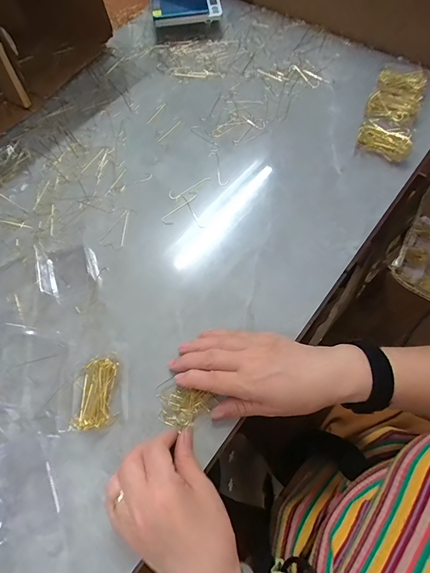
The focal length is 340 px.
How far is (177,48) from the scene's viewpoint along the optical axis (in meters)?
0.621

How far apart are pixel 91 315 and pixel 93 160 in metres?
0.251

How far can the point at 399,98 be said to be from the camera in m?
0.513

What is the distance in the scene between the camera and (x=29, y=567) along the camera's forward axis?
30.2 cm

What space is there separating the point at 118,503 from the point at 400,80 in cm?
67.5

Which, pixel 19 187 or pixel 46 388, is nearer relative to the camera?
pixel 46 388

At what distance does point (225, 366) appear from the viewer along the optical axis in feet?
1.062

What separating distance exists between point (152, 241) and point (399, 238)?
0.388 meters

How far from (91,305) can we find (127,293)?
0.044 meters

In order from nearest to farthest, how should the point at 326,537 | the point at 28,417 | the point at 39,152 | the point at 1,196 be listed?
the point at 326,537 < the point at 28,417 < the point at 1,196 < the point at 39,152

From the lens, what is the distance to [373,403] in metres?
0.321

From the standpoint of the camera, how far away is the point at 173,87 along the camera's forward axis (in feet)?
1.881

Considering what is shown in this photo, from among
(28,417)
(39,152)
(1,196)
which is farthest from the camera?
(39,152)

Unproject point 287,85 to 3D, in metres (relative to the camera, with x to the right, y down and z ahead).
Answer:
(0.125, -0.344, 0.569)

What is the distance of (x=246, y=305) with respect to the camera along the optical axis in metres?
0.392

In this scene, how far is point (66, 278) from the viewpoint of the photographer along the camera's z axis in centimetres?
41.6

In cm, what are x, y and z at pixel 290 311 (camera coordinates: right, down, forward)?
(8.7, 2.8, 39.1)

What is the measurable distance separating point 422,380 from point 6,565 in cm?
41.2

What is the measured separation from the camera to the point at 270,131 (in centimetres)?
51.1

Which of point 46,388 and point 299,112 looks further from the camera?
point 299,112

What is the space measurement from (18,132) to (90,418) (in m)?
0.465

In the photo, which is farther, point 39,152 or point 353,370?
point 39,152

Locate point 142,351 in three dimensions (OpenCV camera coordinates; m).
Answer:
(-0.080, 0.071, 0.375)
